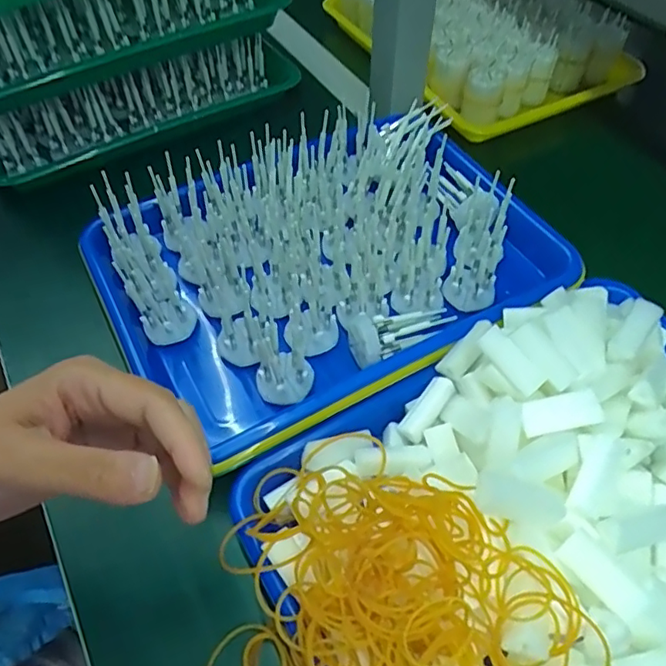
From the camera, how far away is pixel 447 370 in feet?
1.232

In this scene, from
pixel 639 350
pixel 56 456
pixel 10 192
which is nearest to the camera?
pixel 56 456

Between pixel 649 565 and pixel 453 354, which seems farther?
pixel 453 354

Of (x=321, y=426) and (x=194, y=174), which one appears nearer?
(x=321, y=426)

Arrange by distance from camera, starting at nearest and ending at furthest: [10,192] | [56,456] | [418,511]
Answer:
[56,456], [418,511], [10,192]

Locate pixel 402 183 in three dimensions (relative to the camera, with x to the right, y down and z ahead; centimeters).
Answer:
(5.5, -11.8, 45.8)

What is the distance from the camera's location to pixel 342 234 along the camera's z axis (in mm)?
452

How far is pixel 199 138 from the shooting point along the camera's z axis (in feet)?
2.010

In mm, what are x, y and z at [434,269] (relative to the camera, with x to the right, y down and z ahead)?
(79, -49, 448)

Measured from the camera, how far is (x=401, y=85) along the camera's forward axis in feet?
1.787

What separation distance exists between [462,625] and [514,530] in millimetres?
66

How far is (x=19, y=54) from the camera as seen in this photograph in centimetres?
51.8

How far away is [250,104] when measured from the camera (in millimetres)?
608

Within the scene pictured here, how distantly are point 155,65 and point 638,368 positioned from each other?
49.2 centimetres

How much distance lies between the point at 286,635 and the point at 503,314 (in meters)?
0.236

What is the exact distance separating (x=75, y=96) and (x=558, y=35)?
0.492m

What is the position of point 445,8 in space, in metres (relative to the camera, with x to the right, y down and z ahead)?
(0.127, -0.364, 0.647)

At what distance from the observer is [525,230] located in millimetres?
437

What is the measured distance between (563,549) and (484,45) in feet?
1.675

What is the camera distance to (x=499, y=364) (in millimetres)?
355

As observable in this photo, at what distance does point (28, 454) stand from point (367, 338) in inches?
8.72

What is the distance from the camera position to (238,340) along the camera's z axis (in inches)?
16.21

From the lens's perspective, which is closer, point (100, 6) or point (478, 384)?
point (478, 384)
